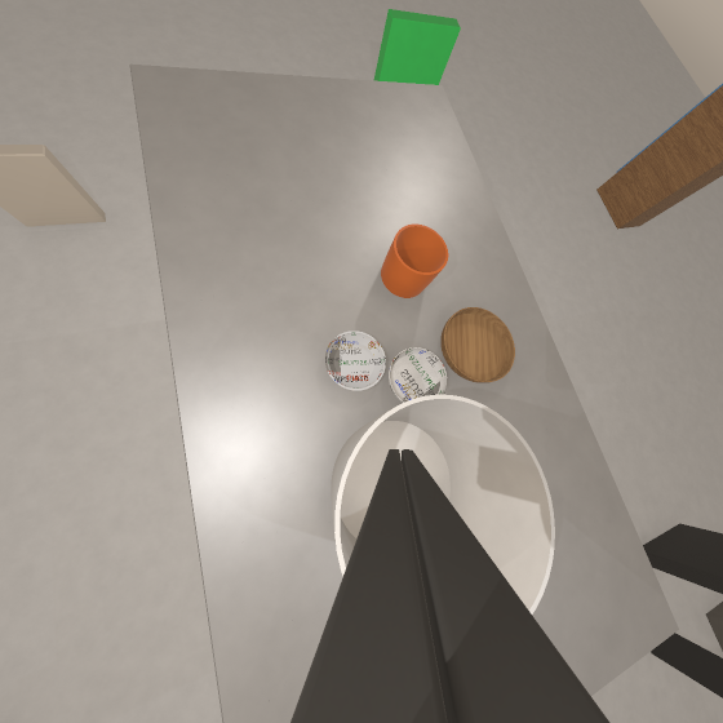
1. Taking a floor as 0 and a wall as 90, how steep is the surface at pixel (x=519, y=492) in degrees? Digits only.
86
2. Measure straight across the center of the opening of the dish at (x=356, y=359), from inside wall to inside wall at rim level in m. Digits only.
0.089
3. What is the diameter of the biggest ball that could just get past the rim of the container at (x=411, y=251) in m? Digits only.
0.082
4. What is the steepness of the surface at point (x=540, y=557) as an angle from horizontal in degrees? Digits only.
86
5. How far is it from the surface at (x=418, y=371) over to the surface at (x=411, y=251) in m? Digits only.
0.217
